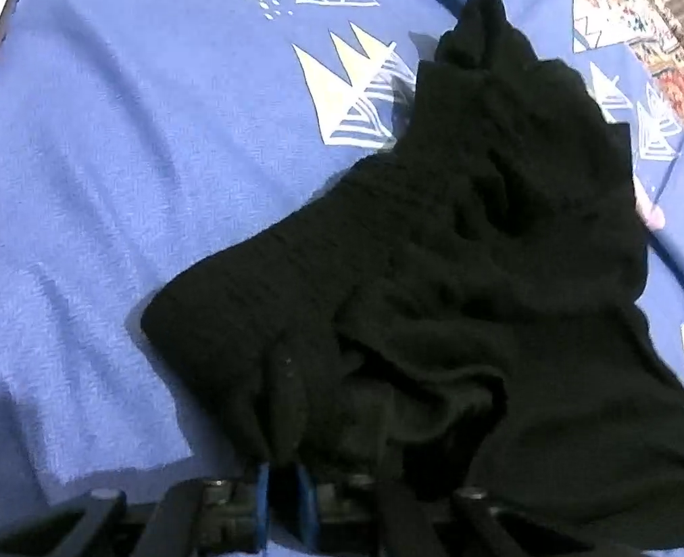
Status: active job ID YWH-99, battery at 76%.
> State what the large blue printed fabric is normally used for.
It is normally used to cover a bed or another soft surface.
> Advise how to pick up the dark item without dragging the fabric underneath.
Pinch a raised fold and lift straight up
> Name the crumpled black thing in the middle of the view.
A piece of clothing
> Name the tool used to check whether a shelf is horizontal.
A spirit level
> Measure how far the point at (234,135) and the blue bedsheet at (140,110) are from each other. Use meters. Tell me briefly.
They're about 0.05m apart.
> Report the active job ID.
The active job ID is YWH-99.
